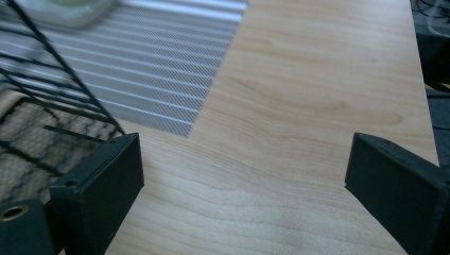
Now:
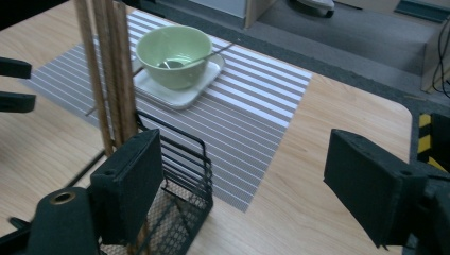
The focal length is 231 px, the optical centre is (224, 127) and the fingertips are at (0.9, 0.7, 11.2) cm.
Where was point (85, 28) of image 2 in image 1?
out of view
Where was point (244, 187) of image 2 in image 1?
[183, 103]
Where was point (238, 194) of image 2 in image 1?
[174, 114]
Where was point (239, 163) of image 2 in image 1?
[173, 74]
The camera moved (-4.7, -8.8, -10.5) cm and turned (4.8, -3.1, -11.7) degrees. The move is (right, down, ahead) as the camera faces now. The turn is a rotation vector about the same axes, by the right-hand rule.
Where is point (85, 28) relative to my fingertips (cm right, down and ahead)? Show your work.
In image 1: out of view, so can't triangulate
Depth ≈ 15.2 cm
Right of the camera = (x - centre x) × depth / focal length = (85 - 224) × 15.2 / 231 = -9.1 cm
Down from the camera = (y - centre y) × depth / focal length = (28 - 127) × 15.2 / 231 = -6.5 cm
Offset = (right, down, depth) - fingertips = (-9.1, -6.5, 15.2) - (0.9, 0.7, 11.2) = (-10.0, -7.2, 4.0) cm
If I closed now, would that point be between the fingertips? no
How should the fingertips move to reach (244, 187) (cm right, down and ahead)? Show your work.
In image 1: (183, 103)
Lens distortion: small
With the camera's turn undone = (183, 103) rotated by (-4.8, 3.1, 11.7) degrees = (200, 116)
Parallax in y = 116 - 187 = -71 px
Pixels from centre = 116 - 127 = -11 px
Depth = (focal length × move down - pixels from centre × move ahead) / parallax = (231 × (-8.8) - (-11) × (-10.5)) / (-71) = (-2032.8 - 115.5) / (-71) = -2148.3 / (-71) = 30.3 cm
Right of the camera = (x - centre x) × depth / focal length = (244 - 224) × 30.3 / 231 = 2.6 cm
Down from the camera = (y - centre y) × depth / focal length = (187 - 127) × 30.3 / 231 = 7.9 cm
Offset = (right, down, depth) - fingertips = (2.6, 7.9, 30.3) - (0.9, 0.7, 11.2) = (1.7, 7.2, 19.1) cm
If I closed now, would that point be between the fingertips? no
